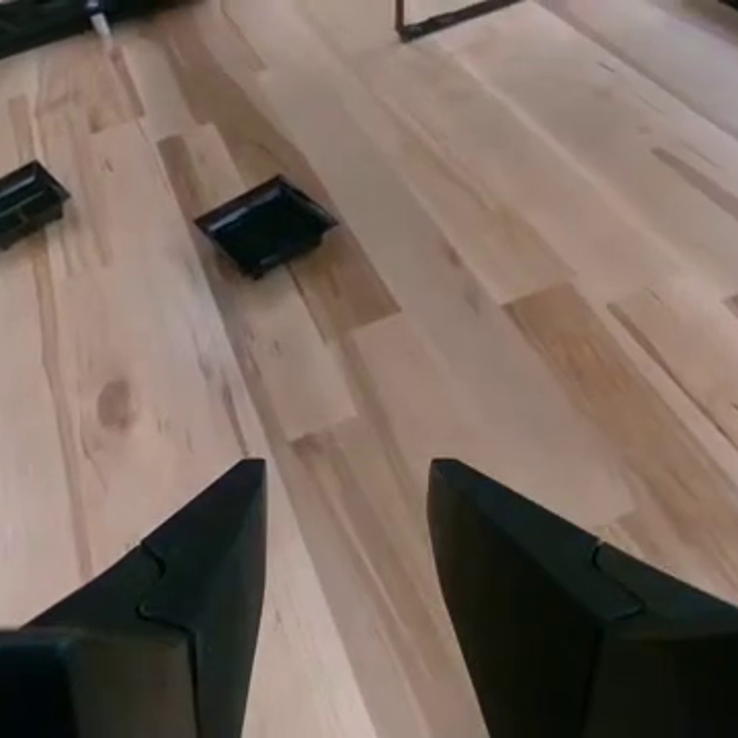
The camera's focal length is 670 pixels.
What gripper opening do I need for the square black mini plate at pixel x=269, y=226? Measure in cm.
It's about 6.0 centimetres across.
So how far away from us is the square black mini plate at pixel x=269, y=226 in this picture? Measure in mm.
I'd estimate 381 millimetres.
